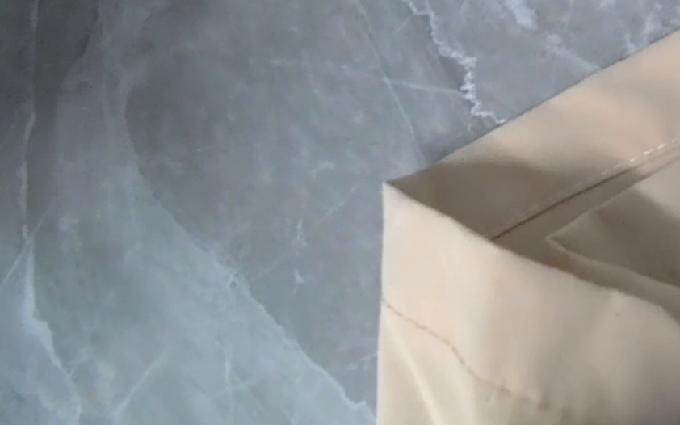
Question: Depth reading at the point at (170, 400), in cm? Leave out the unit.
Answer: 18.2

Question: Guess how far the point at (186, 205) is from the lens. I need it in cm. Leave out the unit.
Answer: 19.6

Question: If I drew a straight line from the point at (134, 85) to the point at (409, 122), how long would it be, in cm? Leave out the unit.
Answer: 10.6

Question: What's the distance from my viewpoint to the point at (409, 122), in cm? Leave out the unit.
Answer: 15.7

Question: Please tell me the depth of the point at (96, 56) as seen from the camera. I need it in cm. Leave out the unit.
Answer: 23.4

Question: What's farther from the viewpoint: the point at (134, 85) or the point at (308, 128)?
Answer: point at (134, 85)

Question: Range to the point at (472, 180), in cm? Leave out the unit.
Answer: 14.1

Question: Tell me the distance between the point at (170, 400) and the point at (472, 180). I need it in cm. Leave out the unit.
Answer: 10.6

